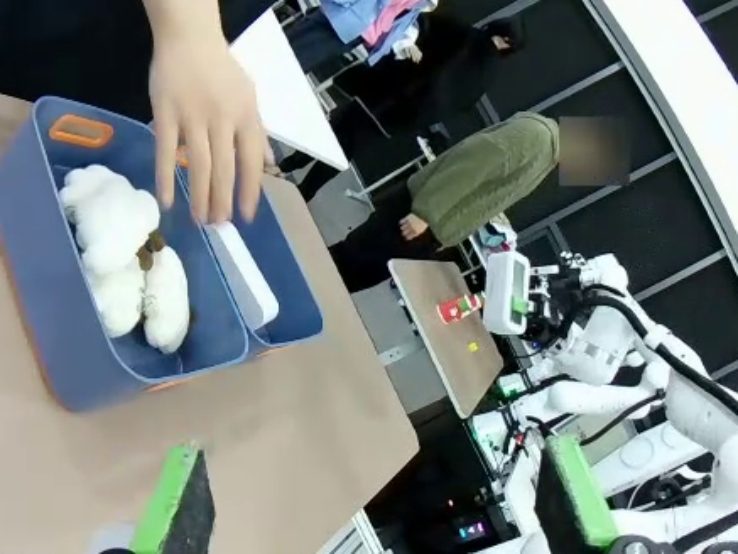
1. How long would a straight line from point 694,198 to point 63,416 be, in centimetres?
about 436.9 cm
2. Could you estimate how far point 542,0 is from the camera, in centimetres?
about 407.0 cm
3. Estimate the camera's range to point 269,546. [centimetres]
about 61.8 cm
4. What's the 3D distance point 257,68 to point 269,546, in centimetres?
about 119.4 cm
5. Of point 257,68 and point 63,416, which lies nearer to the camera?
point 63,416
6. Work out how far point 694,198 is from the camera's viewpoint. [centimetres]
about 392.5 cm
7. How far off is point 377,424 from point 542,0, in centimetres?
about 401.0 cm
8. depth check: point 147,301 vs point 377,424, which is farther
point 377,424
